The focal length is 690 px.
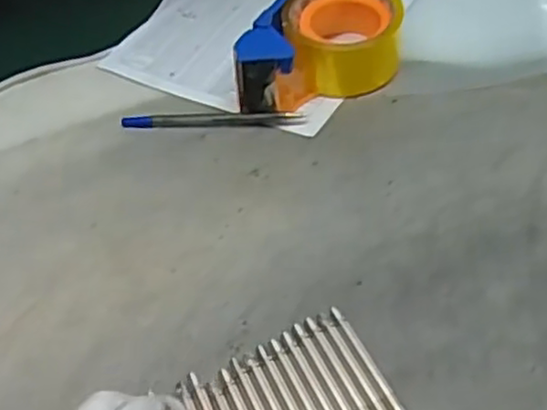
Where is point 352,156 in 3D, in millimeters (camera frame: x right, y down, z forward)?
(55, -34, 488)

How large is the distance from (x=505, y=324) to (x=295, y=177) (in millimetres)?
173

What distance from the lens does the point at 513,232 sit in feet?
1.40

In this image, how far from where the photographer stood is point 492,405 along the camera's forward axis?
352 millimetres

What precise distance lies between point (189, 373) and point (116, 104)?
268mm

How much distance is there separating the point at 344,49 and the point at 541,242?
0.687ft

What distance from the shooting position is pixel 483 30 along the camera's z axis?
22.48 inches

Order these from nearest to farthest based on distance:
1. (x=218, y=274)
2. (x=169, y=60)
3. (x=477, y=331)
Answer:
(x=477, y=331), (x=218, y=274), (x=169, y=60)

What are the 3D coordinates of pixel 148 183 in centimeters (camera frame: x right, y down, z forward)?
(-8.9, -1.5, 49.2)

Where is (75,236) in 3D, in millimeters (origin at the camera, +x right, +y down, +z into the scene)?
(-132, 21, 461)

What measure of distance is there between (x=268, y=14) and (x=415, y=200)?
183 millimetres

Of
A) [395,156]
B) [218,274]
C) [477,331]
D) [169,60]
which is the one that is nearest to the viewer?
[477,331]

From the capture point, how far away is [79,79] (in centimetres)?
58.7

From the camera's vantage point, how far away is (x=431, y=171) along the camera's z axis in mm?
470

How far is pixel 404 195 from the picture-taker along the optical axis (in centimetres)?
45.7

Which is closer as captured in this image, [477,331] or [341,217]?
[477,331]

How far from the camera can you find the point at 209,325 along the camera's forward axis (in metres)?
0.40

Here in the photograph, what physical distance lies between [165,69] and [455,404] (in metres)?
0.37

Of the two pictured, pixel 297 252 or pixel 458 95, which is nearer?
pixel 297 252

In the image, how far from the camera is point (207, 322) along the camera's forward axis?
40.0cm

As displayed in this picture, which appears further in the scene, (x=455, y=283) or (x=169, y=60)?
(x=169, y=60)

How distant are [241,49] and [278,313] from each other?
0.20m

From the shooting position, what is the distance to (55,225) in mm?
473
